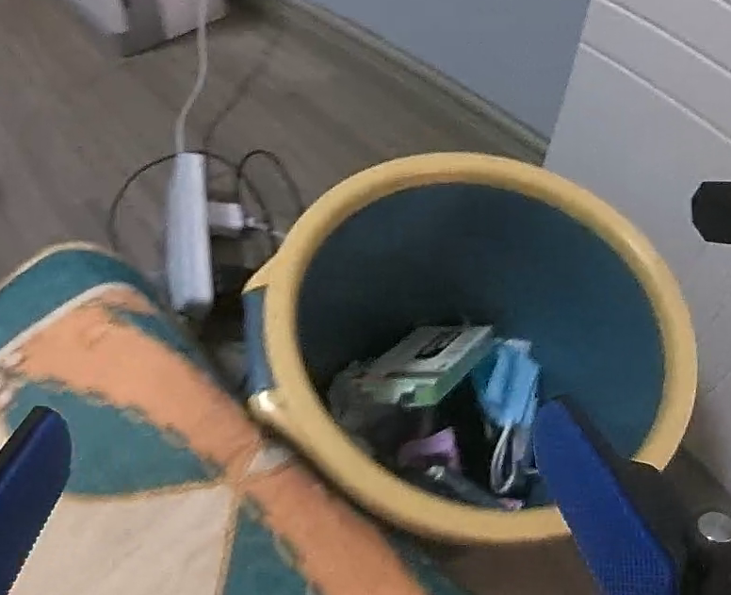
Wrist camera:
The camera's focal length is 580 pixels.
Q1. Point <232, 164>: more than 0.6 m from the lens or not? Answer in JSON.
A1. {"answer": true}

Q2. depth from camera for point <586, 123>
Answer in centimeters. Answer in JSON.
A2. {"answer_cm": 44.9}

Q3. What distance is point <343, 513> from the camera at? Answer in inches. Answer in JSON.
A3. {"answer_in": 11.3}

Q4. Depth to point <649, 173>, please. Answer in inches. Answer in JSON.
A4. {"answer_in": 16.7}

